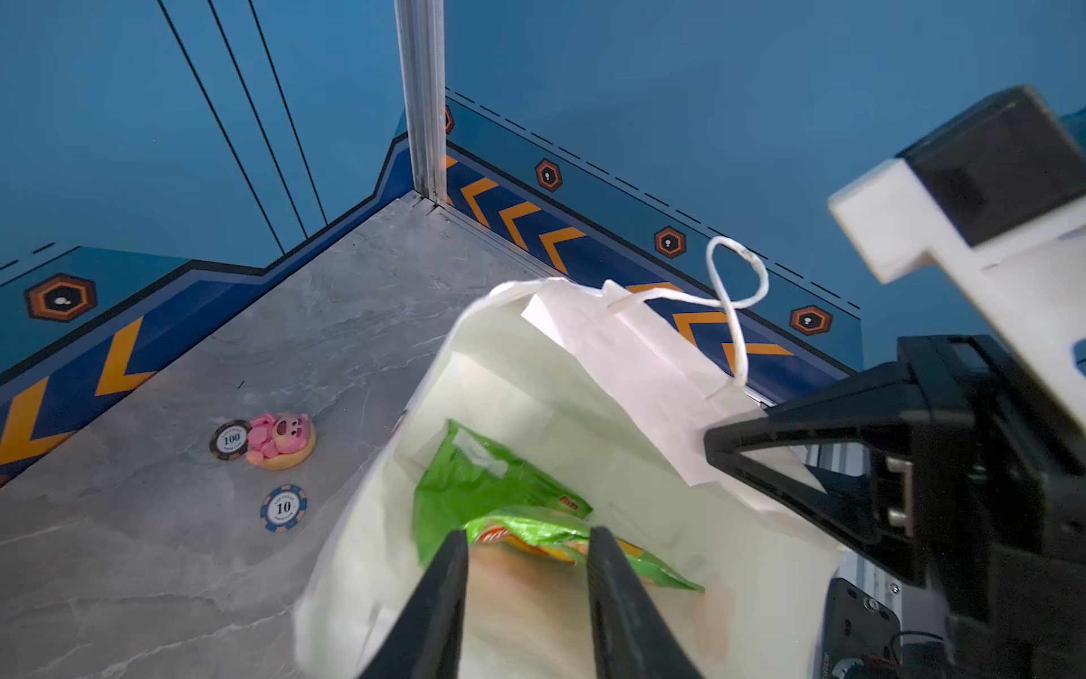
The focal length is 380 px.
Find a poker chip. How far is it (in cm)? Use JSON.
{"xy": [284, 503], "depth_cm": 37.8}
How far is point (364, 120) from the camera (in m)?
0.529
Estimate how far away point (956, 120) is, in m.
0.106
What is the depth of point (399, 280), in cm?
54.7
